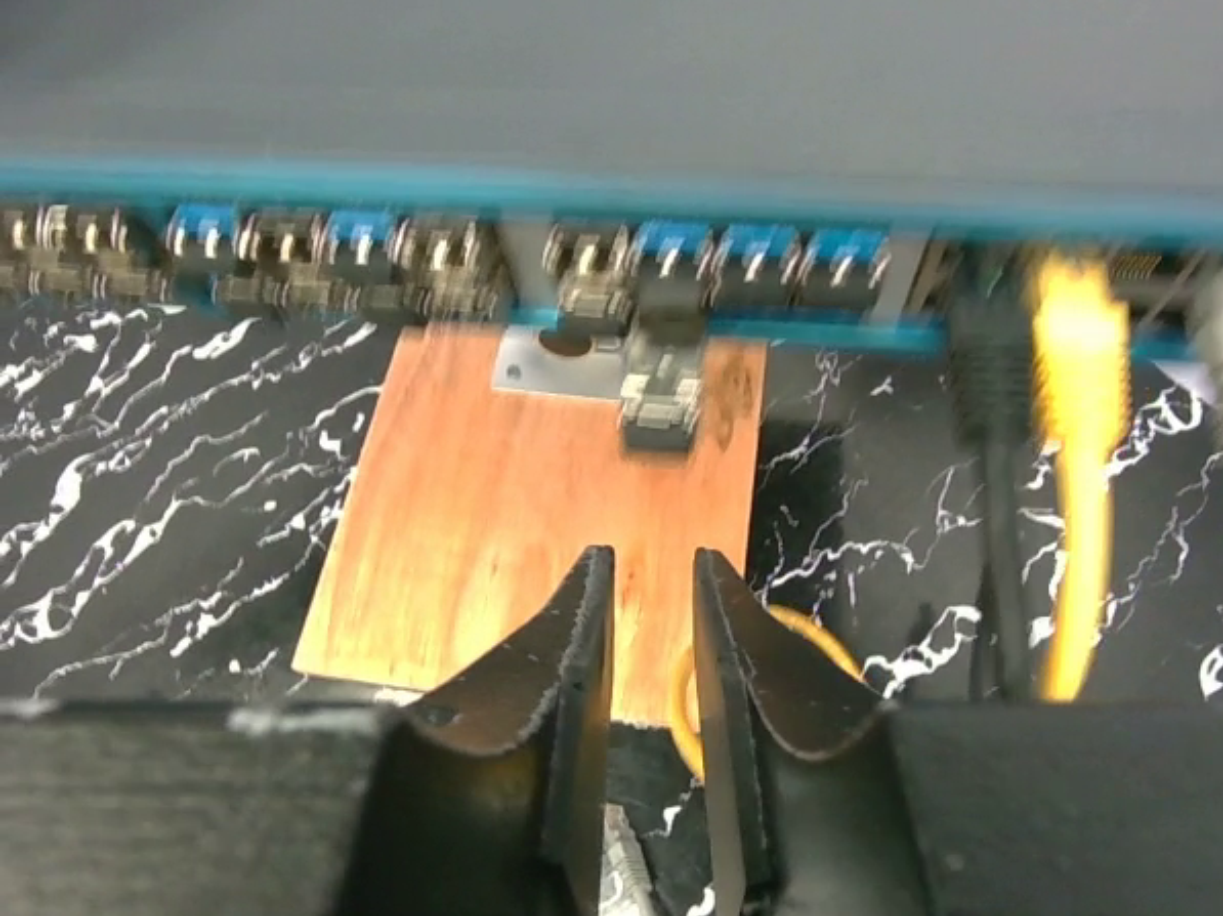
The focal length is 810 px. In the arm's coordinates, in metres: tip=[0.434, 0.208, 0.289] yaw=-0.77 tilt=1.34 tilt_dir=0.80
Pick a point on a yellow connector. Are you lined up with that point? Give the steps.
Yellow connector: at (1080, 324)
Going straight down, the gripper lands at: (662, 756)
Error right in the image ≈ 0.069 m
Error up in the image ≈ 0.027 m
Image right, in the arm's axes = (cos(yaw), sin(yaw)) = (cos(-0.77), sin(-0.77)) = (0.718, -0.696)
Image up, in the arm's axes = (-sin(yaw), cos(yaw)) = (0.696, 0.718)
Move = error right · image right + error up · image up = 0.069 · (0.718, -0.696) + 0.027 · (0.696, 0.718) = (0.068, -0.029) m
Target = tip + move = (0.434, 0.208) + (0.068, -0.029) = (0.502, 0.179) m
Length of the move = √(0.068² + (-0.029)²) = 0.074 m
Lined up (within 0.02 m)? 0.074 ≥ 0.02, so no
